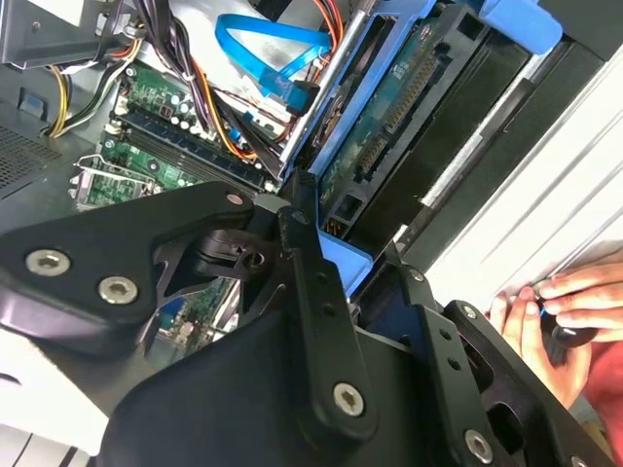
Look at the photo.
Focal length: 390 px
The estimated depth of the point at 91,323 from the camera is 6.2cm.
The point at 91,433 sits 6.2cm from the camera.
From where the picture was taken, the point at 169,116 is about 34.1cm away.
In this image, the depth of the point at 319,358 is roughly 7.0cm.
The z-distance from the camera to the point at 318,383 is 6.5cm.
The straight-line distance between the point at 91,323 and the point at 318,383 is 3.8cm.
